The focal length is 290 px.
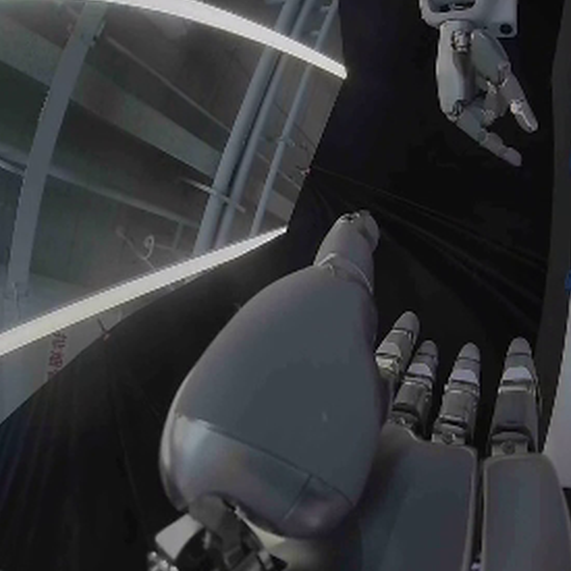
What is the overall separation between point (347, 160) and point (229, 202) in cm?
130.9

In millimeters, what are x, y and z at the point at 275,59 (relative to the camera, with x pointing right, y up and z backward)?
(-135, 1570, -2181)

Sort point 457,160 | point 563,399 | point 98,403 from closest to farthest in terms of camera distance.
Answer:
point 563,399 < point 98,403 < point 457,160

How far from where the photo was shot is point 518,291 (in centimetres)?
74.3

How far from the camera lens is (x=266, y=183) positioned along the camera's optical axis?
8.150 feet

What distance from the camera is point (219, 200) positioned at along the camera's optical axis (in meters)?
2.401

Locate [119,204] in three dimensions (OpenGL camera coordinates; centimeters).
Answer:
(-131.8, 47.3, -202.2)

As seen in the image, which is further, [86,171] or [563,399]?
[86,171]

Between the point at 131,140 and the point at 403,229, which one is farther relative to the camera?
the point at 131,140

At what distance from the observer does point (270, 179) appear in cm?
247.4

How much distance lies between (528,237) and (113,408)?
1.401 m

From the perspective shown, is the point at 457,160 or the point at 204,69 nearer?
the point at 457,160

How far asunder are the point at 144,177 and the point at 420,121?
197.8 cm

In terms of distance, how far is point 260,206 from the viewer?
2512 millimetres

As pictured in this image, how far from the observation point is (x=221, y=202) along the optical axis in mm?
2417

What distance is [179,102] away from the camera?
1981 millimetres

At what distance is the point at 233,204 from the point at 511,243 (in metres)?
2.100

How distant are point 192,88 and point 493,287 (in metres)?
2.265

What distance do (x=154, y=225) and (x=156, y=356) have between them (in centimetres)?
166.8

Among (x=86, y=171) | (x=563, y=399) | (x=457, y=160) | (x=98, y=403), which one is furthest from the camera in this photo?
(x=86, y=171)

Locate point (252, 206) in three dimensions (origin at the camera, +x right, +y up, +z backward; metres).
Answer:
(-0.309, 0.570, -2.563)

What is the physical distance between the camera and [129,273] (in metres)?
2.288

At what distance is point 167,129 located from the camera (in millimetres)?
1981
